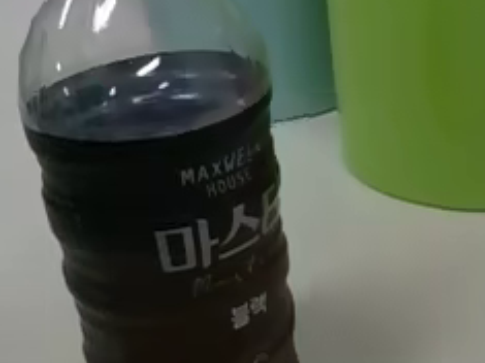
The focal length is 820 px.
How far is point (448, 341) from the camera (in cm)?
30.4
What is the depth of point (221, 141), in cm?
20.1
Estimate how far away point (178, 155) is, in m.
0.198
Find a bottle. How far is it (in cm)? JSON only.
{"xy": [147, 122], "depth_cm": 19.4}
